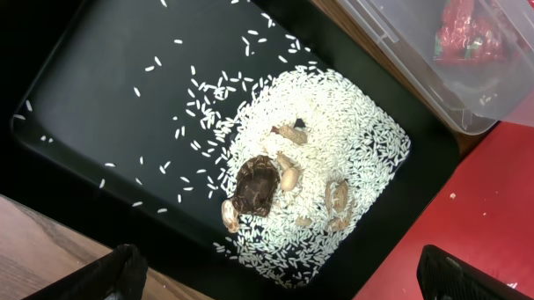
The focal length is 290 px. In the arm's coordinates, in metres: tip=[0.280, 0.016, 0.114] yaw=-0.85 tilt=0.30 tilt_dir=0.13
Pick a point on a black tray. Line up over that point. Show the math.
Black tray: pixel (172, 237)
Spot straight below the gripper: (255, 180)
Offset right in the picture ≈ -0.059 m
Offset up in the picture ≈ -0.048 m
Picture right, in the arm's axes = (cos(yaw), sin(yaw)) = (cos(-0.85), sin(-0.85)) = (0.660, -0.751)
Picture up, in the arm's axes = (-sin(yaw), cos(yaw)) = (0.751, 0.660)
Move = offset right × picture right + offset up × picture up = -0.059 × (0.660, -0.751) + (-0.048) × (0.751, 0.660) = (-0.075, 0.013) m
New position = tip + move = (0.280, 0.016) + (-0.075, 0.013) = (0.205, 0.029) m
Distance to move = √((-0.075)² + 0.013²) = 0.076 m
Lined up to begin with (within 0.02 m)? 0.076 ≥ 0.02, so no
